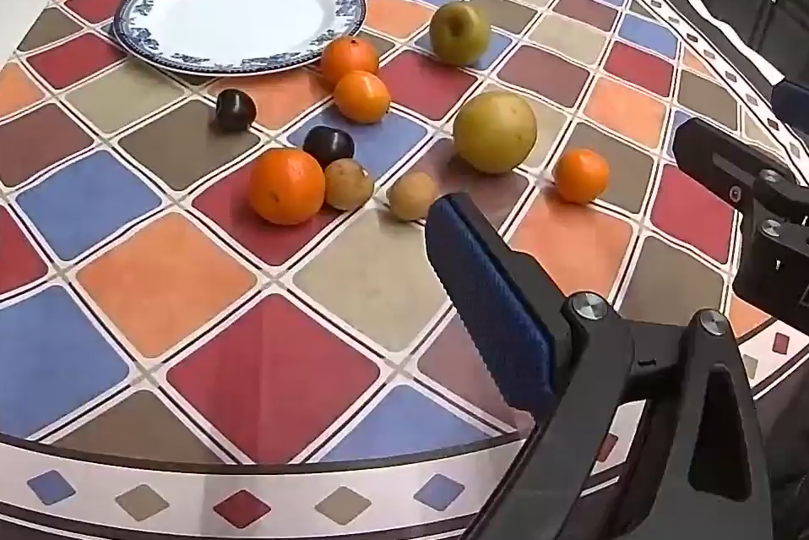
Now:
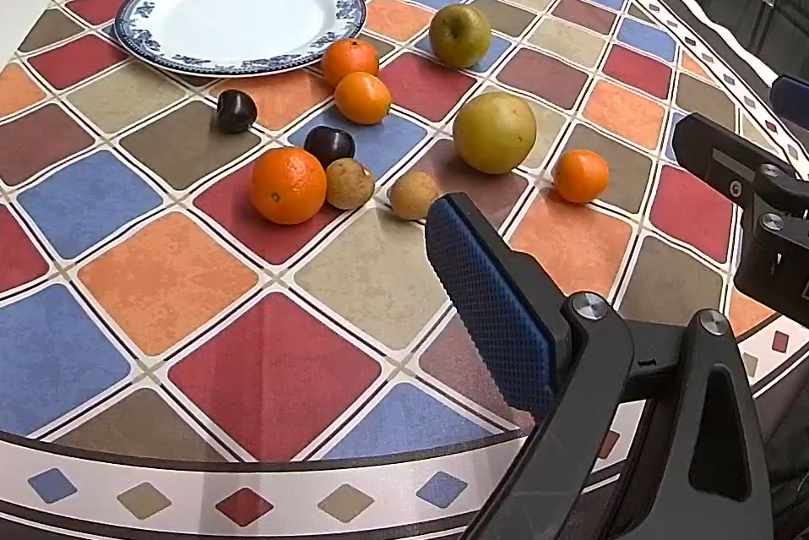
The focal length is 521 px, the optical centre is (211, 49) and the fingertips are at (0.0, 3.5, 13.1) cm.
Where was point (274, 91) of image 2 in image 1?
[272, 90]
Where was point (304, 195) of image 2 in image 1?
[303, 196]
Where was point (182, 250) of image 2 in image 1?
[180, 252]
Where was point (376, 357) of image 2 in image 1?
[374, 359]
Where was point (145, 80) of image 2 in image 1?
[144, 79]
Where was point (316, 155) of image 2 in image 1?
[314, 156]
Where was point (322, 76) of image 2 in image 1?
[321, 75]
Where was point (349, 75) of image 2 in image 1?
[348, 74]
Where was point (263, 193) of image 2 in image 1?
[261, 193]
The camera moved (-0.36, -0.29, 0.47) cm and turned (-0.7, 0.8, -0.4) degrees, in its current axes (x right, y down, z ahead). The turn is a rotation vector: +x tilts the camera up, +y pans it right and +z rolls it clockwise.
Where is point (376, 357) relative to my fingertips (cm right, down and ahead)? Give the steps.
Match in image 1: (374, 359)
Lens distortion: too large to triangulate
Depth: about 18.8 cm
Right of the camera: about 7.1 cm
Down from the camera: about 13.3 cm
Offset = (right, down, depth) - fingertips = (7.1, 13.3, 18.8) - (0.0, 3.5, 13.1) = (7.1, 9.8, 5.7) cm
Between the fingers? no
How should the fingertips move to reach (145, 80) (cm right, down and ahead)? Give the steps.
Match in image 1: (144, 79)
Lens distortion: small
With the camera's turn undone = (144, 79) rotated by (0.7, -0.8, 0.4) degrees = (136, 72)
Shift in x = 136 - 145 = -9 px, too small to triangulate
Depth: about 39.0 cm
Right of the camera = (x - centre x) * depth / focal length = (145 - 211) * 39.0 / 521 = -4.9 cm
Down from the camera = (y - centre y) * depth / focal length = (80 - 49) * 39.0 / 521 = 2.3 cm
Offset = (right, down, depth) - fingertips = (-4.9, 2.3, 39.0) - (0.0, 3.5, 13.1) = (-4.9, -1.2, 25.9) cm
Between the fingers? no
